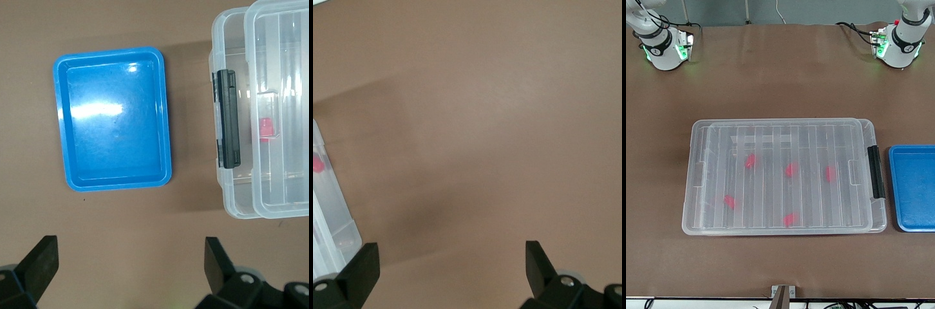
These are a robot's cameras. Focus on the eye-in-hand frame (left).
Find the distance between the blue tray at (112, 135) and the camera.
0.633 meters
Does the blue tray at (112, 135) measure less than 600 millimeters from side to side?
yes
